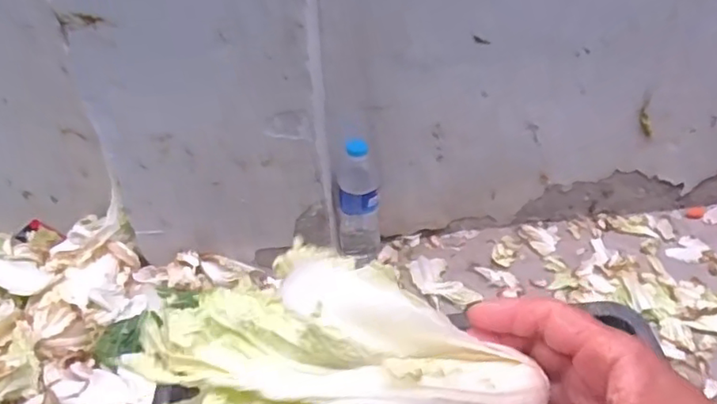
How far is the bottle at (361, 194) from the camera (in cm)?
90.0
